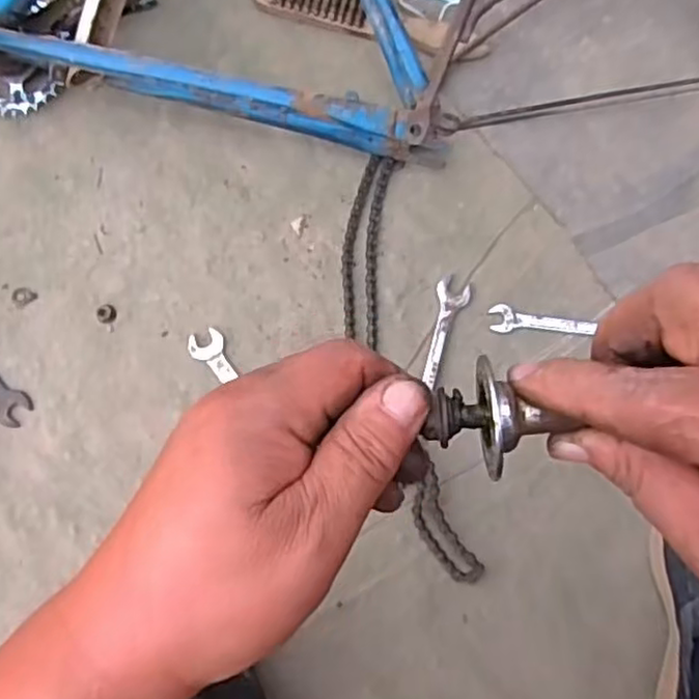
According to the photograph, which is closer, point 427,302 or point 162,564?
point 162,564

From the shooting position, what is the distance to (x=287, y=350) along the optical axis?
0.725 meters

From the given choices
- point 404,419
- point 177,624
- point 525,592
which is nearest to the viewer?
point 177,624

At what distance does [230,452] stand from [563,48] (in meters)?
0.699

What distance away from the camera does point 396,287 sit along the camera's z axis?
2.406ft

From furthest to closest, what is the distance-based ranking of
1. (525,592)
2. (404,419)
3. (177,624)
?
(525,592) > (404,419) > (177,624)

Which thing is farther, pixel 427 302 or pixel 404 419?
pixel 427 302

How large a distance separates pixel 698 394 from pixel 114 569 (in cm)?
17.5

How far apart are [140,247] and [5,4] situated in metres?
0.257

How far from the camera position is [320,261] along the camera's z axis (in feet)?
2.411

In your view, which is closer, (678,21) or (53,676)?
(53,676)

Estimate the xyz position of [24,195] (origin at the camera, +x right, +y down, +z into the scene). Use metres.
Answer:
(-0.345, -0.164, 0.743)

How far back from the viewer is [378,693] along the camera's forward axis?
695 mm

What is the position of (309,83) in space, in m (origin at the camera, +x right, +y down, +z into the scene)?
(-0.043, -0.284, 0.741)

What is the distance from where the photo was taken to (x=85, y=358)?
72.9cm

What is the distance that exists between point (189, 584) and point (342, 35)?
67.9 cm

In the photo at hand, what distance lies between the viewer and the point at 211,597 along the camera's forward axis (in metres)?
0.203

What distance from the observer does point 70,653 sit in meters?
0.208

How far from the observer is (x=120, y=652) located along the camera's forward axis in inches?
8.03

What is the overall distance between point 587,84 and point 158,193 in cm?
46.8

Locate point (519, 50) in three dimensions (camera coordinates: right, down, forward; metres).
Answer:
(0.183, -0.324, 0.751)

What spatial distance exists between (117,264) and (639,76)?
1.911ft

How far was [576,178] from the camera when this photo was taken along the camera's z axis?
0.741 meters
